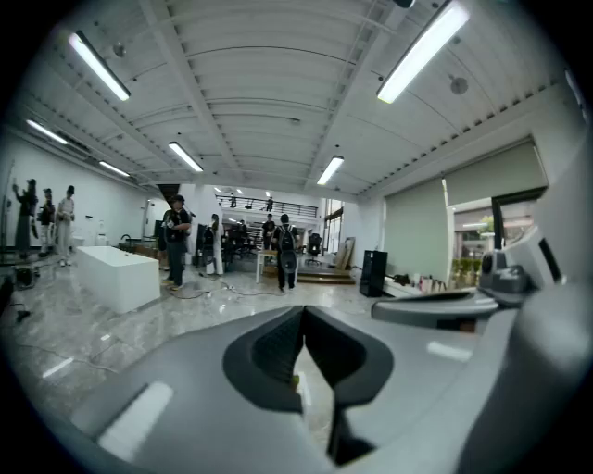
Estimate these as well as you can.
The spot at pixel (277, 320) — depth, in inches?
It's roughly 3.0 in from the lens.
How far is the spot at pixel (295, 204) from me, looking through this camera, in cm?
402.5 cm or so.
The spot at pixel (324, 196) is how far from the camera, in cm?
I'd say 364.3 cm.
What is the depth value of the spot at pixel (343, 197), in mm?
The spot at pixel (343, 197) sits about 3680 mm away.
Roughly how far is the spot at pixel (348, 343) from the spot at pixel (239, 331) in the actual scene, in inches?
That's roughly 2.2 in.
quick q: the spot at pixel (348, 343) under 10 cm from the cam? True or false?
true
